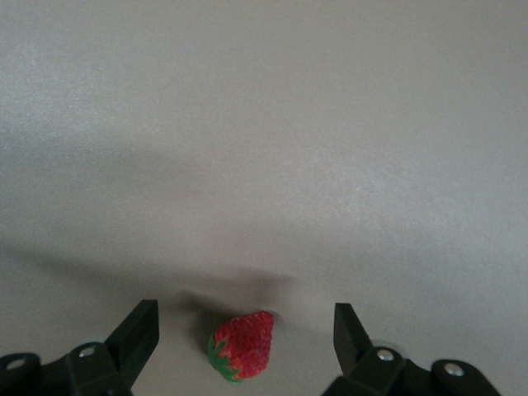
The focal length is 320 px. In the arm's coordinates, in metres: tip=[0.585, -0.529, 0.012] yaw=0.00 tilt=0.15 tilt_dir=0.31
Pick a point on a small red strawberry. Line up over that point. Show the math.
Small red strawberry: pixel (239, 348)
Where the gripper would land: (246, 321)
Gap right in the picture ≈ -0.005 m
Gap up in the picture ≈ -0.010 m
Picture right, in the arm's axes = (cos(yaw), sin(yaw)) = (cos(0.00), sin(0.00)) = (1.000, 0.000)
Picture up, in the arm's axes = (-sin(yaw), cos(yaw)) = (0.000, 1.000)
Move = gap right × picture right + gap up × picture up = -0.005 × (1.000, 0.000) + (-0.010) × (0.000, 1.000) = (-0.005, -0.010) m
Target = tip + move = (0.585, -0.529) + (-0.005, -0.010) = (0.580, -0.539) m
Distance to move = √((-0.005)² + (-0.010)²) = 0.011 m
Lined up before moving (within 0.02 m)? 0.011 < 0.02, so yes
